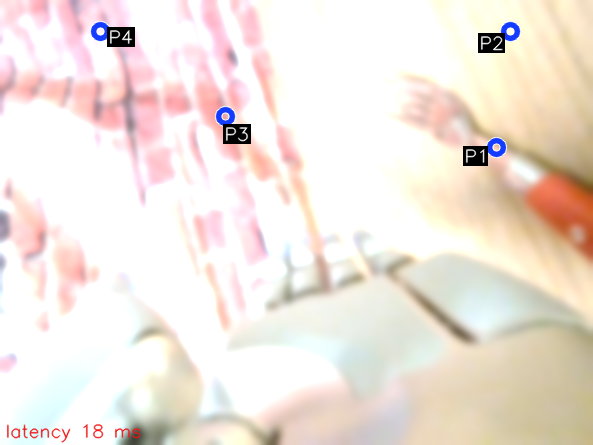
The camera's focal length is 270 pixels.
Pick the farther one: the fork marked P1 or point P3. point P3
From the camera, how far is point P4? approx. 646 millimetres
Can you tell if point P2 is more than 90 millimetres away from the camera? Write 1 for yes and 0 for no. 1
